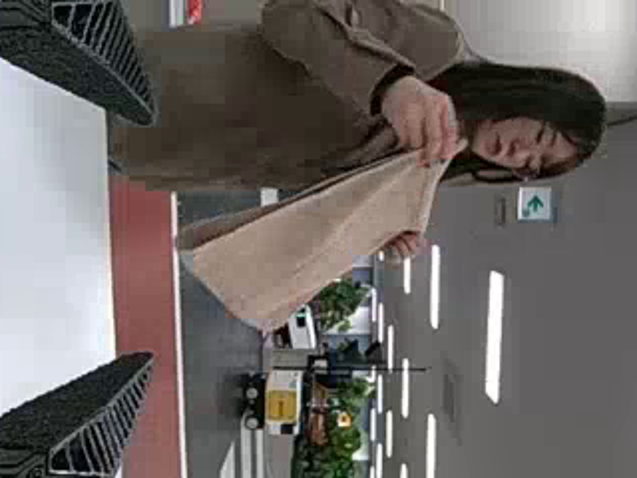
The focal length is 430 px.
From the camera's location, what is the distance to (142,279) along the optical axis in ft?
8.564

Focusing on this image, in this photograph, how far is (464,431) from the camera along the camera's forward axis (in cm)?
509.1

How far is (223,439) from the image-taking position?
4430mm

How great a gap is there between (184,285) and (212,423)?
4.986 feet

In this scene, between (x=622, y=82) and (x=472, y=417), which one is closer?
(x=622, y=82)

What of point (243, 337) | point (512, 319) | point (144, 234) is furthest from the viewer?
point (243, 337)

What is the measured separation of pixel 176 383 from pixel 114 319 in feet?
3.508

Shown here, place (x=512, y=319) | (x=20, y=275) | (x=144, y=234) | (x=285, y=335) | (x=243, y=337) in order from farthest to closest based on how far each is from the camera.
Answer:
1. (x=285, y=335)
2. (x=243, y=337)
3. (x=512, y=319)
4. (x=144, y=234)
5. (x=20, y=275)

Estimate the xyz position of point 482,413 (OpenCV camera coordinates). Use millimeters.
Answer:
(1746, 1854, 4530)

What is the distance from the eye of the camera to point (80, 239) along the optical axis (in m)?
0.529

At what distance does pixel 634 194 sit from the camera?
7.258 feet

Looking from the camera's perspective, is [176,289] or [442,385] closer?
[176,289]

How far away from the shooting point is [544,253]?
3.185m

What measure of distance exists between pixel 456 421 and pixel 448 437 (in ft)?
1.634

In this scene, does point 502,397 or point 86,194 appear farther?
point 502,397

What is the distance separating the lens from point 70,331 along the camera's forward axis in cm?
50.8

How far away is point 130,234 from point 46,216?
2125 mm

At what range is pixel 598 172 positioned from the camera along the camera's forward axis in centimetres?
251.8

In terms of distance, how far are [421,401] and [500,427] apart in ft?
12.179

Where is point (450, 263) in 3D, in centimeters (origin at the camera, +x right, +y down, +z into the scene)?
(178.3, 33.5, 577.1)

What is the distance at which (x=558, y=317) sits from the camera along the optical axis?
2.972 meters

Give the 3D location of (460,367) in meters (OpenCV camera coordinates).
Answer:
(1.760, 1.588, 5.285)

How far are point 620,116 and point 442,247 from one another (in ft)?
13.326
